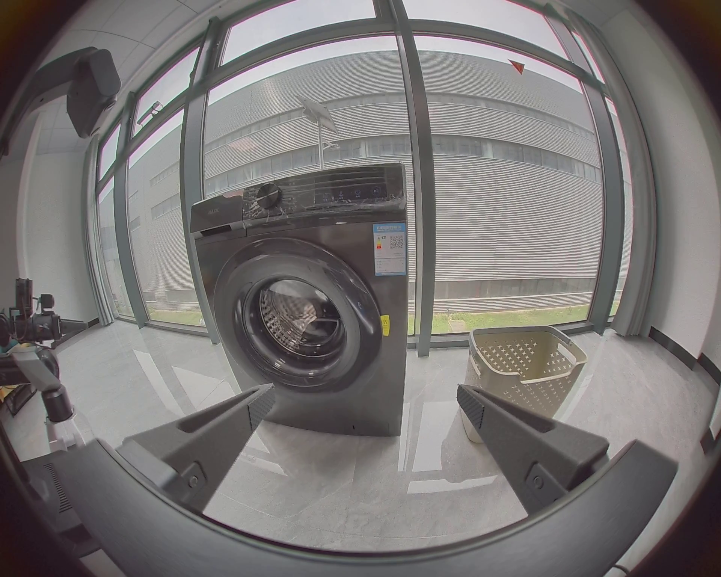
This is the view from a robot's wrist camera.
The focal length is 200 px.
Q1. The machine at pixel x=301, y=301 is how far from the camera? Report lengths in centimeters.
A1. 50.6 cm

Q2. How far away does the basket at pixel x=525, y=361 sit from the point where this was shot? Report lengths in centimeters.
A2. 60.7 cm

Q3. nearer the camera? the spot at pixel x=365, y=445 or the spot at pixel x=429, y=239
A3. the spot at pixel x=365, y=445

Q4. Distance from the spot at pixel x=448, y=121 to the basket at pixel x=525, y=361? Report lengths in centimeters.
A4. 116.1 cm

